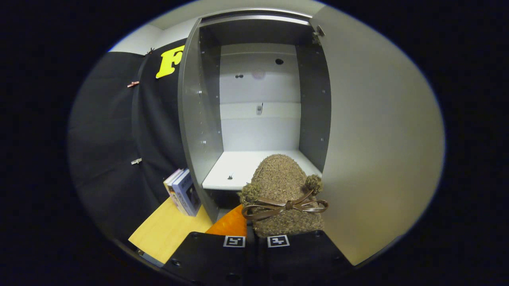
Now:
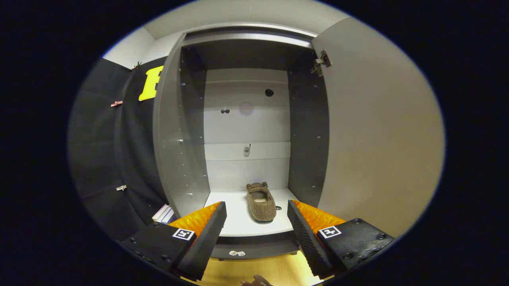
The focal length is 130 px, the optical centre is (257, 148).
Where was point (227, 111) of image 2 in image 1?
[241, 76]
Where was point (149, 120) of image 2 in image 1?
[165, 94]
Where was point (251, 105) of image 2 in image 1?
[263, 71]
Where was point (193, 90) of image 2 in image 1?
[210, 60]
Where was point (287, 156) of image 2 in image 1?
[298, 117]
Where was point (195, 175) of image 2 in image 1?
[211, 132]
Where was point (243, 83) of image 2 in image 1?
[255, 54]
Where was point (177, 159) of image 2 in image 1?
[196, 108]
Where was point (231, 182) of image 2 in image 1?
[244, 139]
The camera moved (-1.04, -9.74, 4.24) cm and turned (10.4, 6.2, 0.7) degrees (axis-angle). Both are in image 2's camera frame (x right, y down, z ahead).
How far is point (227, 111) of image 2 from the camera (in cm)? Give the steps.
In image 1: (241, 76)
Lens distortion: too large to triangulate
Depth ≈ 49.5 cm
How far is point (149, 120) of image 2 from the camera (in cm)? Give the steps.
In image 1: (165, 94)
Lens distortion: too large to triangulate
Depth ≈ 62.0 cm
